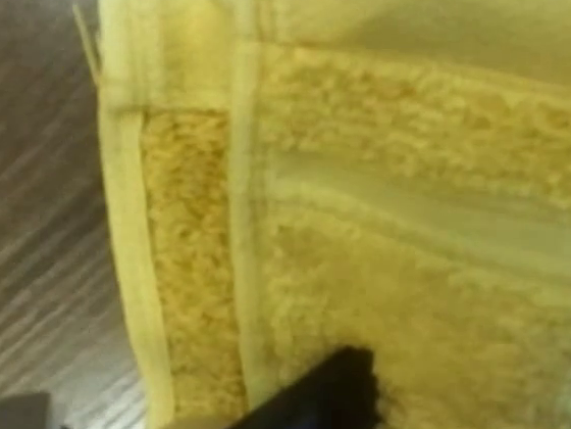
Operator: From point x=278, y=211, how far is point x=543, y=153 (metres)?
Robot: Estimated: 0.048 metres.
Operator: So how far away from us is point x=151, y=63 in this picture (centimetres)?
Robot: Around 13.7 centimetres.
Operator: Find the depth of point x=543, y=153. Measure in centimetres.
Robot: Maybe 12.2 centimetres.
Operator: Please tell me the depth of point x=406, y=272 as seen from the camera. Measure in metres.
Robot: 0.135 metres.
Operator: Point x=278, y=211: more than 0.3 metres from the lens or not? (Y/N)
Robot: N.
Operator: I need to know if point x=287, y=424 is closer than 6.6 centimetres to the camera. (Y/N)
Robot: N.
